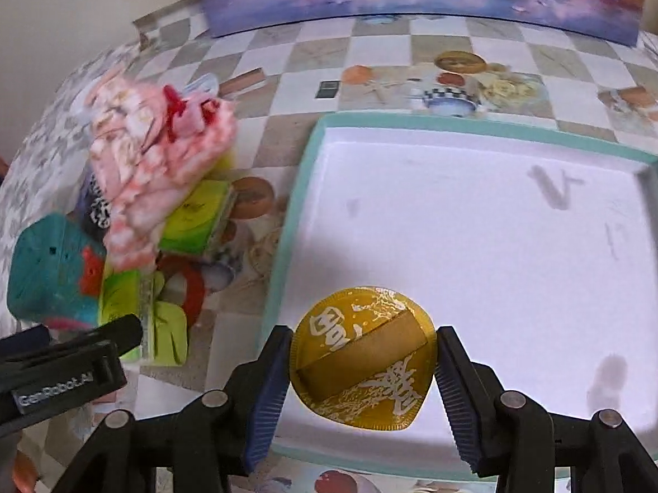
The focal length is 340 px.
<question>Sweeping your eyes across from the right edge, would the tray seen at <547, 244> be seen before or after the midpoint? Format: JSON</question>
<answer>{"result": "before"}</answer>
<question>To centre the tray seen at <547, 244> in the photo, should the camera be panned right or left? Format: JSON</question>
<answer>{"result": "right"}</answer>
